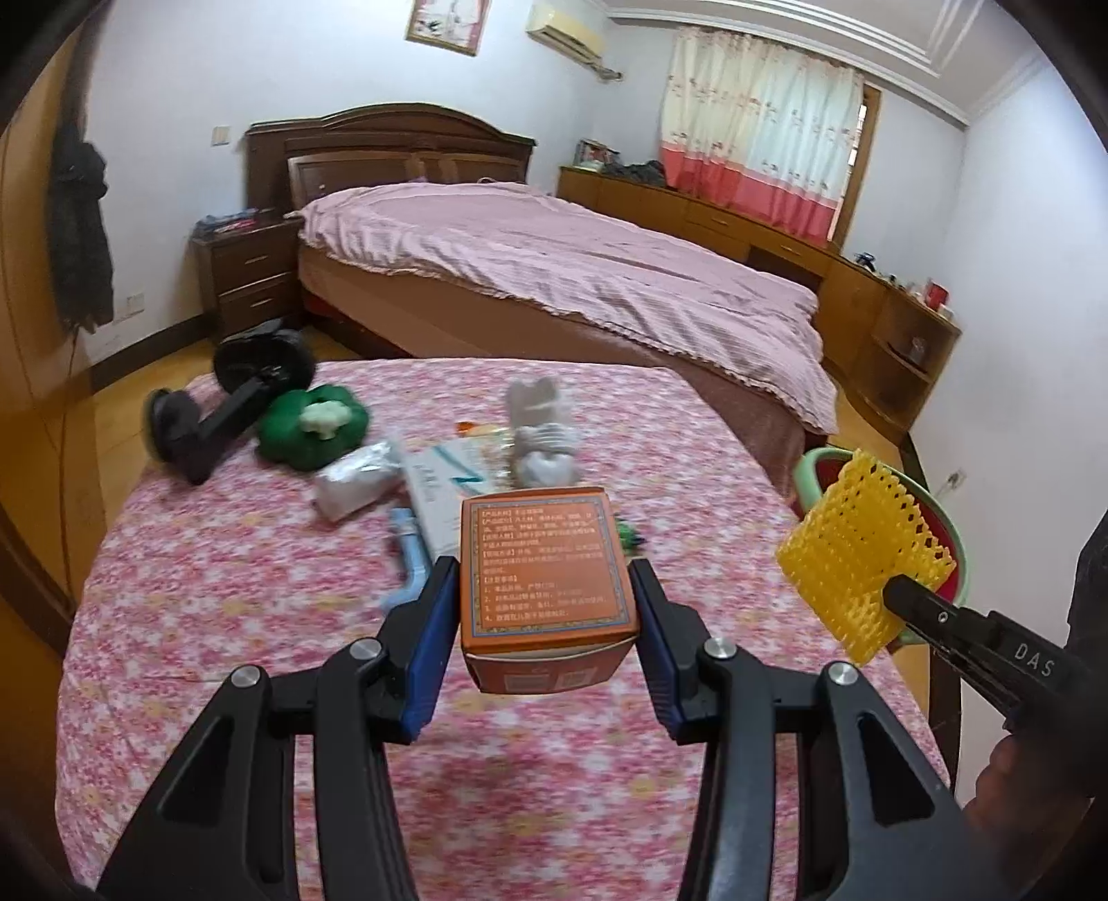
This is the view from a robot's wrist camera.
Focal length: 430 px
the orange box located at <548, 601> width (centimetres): 4.2
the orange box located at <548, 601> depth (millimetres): 98
